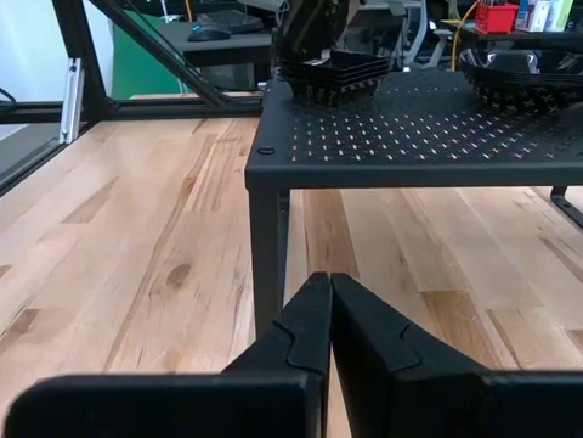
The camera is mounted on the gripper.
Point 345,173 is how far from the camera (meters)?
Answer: 0.19 meters
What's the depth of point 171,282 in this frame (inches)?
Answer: 13 inches
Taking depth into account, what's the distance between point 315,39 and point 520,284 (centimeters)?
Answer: 26 centimeters
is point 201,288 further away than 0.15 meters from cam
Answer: Yes
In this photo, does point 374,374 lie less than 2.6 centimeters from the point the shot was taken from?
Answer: No
